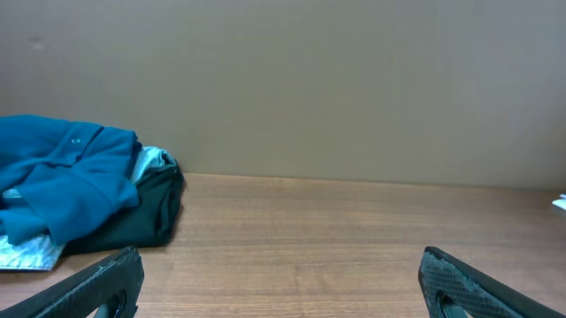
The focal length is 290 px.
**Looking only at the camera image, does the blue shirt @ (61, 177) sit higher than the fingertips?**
yes

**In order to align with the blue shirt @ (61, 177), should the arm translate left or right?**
left

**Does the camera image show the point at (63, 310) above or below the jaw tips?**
below

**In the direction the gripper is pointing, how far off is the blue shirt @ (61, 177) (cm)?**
26

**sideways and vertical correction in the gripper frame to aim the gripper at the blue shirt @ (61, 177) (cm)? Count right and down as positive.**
[-30, 12]

